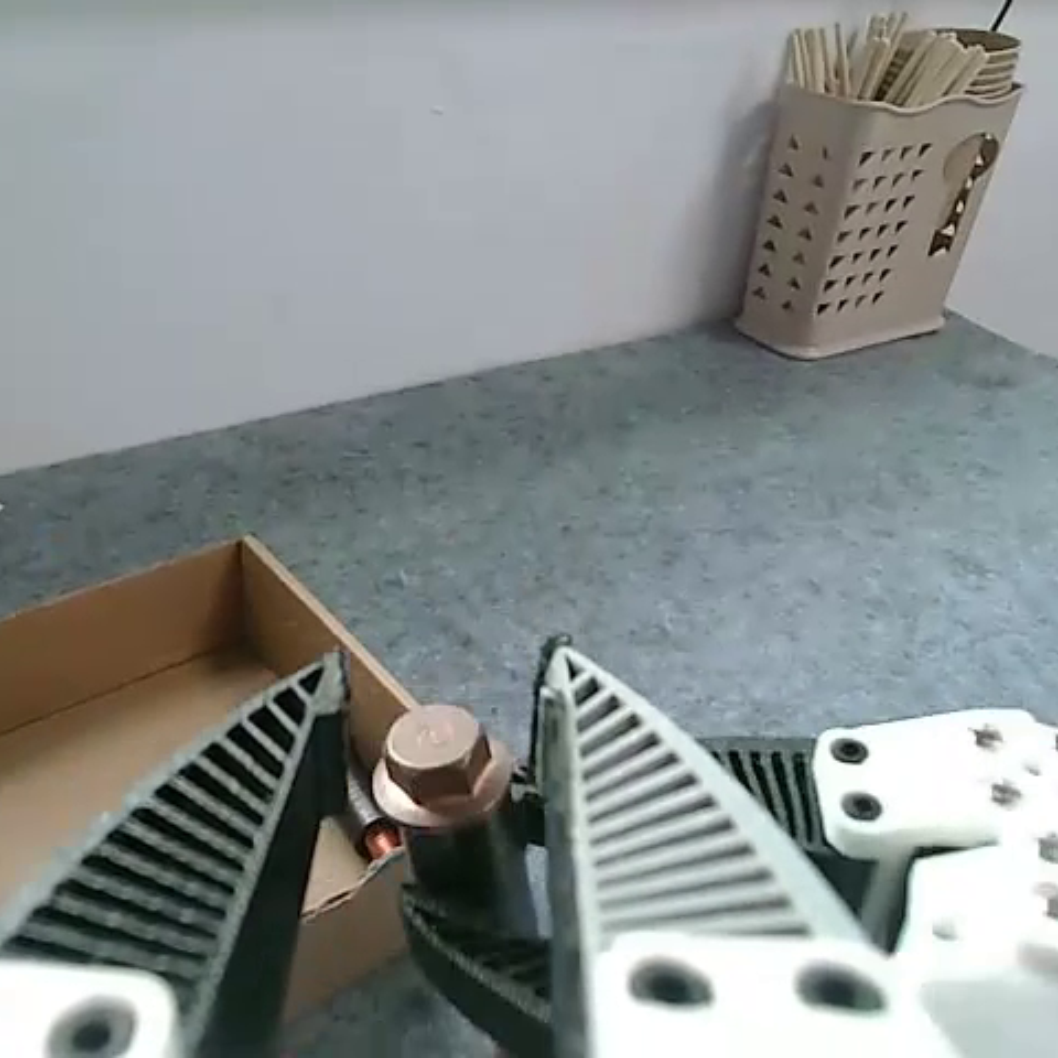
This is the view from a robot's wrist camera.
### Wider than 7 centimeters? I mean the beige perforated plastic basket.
Yes.

